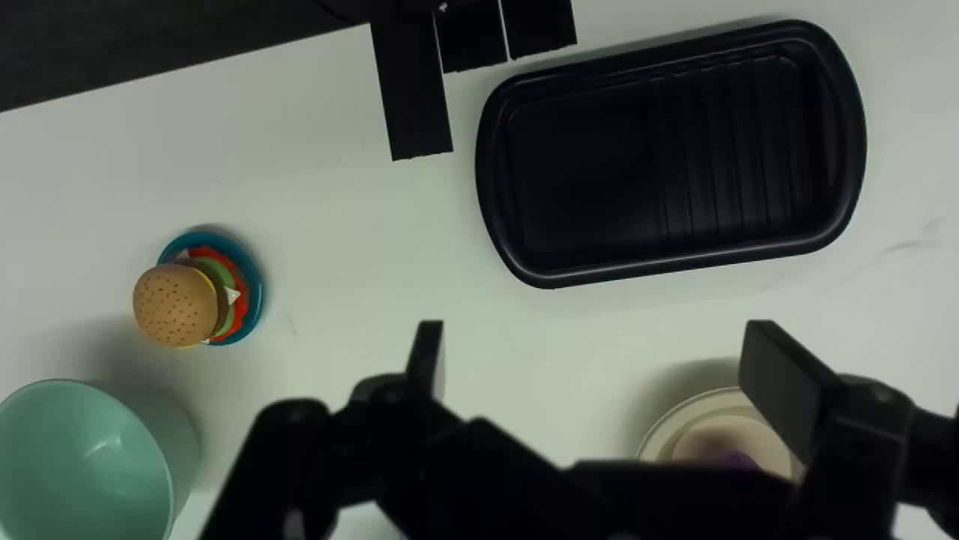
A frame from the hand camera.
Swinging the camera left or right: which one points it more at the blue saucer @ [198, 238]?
left

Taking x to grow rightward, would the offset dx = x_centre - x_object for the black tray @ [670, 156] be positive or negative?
negative

